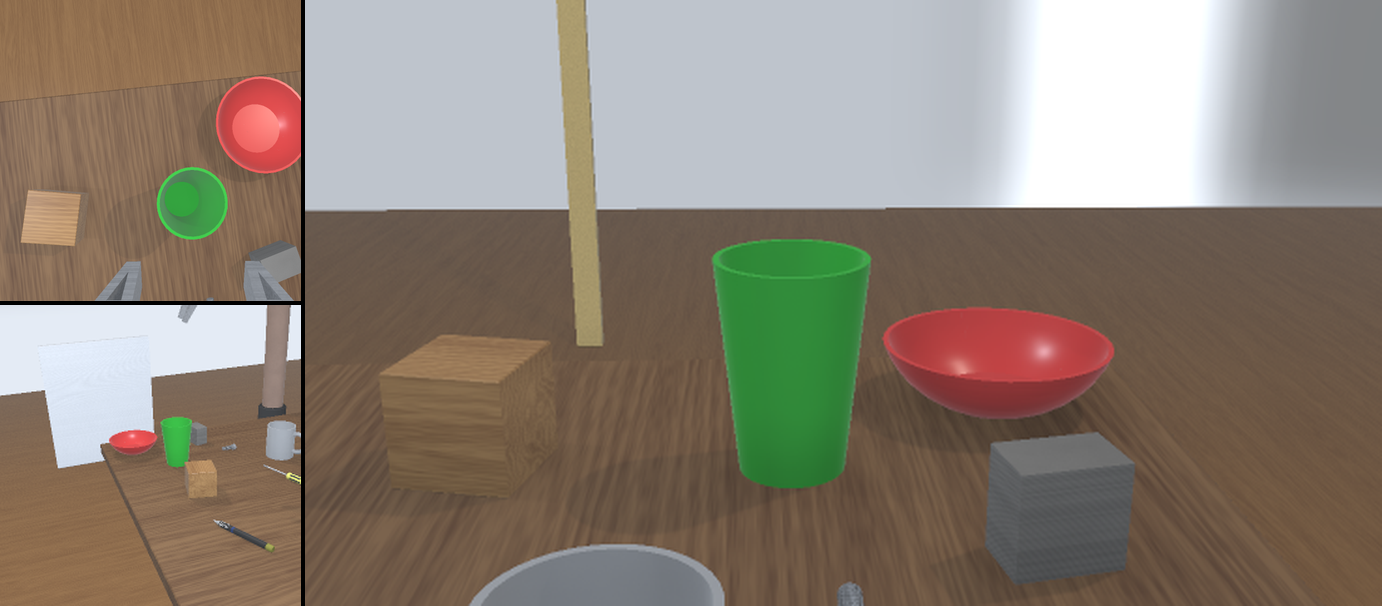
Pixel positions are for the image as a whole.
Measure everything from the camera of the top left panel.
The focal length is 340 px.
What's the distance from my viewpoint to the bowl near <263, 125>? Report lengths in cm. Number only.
46.7
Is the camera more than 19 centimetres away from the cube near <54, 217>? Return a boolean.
true
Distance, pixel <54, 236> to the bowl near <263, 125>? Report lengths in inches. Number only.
12.2
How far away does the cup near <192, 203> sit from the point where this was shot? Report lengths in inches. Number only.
17.9
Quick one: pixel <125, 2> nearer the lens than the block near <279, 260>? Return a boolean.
false
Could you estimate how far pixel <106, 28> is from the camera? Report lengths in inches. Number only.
52.7
